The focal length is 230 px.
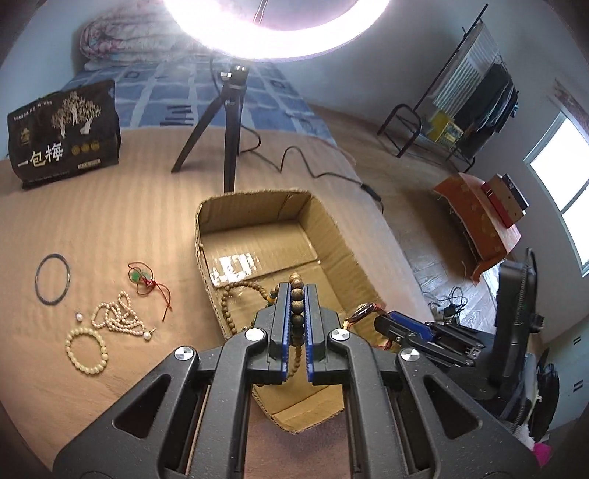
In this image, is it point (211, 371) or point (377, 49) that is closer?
point (211, 371)

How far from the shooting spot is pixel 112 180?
27.1 cm

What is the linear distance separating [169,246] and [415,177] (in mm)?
1724

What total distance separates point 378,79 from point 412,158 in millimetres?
768

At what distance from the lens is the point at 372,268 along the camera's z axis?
372 mm

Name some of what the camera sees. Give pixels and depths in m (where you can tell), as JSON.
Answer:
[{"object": "bright round ring lamp", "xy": [276, 29]}, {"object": "box", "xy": [333, 235], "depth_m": 0.304}]

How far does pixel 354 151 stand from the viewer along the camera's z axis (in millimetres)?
1357

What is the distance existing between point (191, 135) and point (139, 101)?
1.171 feet

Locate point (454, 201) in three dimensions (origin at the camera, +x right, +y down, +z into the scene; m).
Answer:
(1.105, -0.214, 1.293)

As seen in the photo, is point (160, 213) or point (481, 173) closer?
point (160, 213)

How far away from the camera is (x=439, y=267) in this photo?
1.021m

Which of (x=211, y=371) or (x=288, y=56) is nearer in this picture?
(x=211, y=371)

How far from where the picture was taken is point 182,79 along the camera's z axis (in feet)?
1.852

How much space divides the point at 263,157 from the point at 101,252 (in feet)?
1.100

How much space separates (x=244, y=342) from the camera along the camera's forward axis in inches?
2.89

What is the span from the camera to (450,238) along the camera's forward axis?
123.7 centimetres

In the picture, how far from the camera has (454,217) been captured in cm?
133.9

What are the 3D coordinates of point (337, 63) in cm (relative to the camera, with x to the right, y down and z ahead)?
(30.7, -124.9, 131.3)
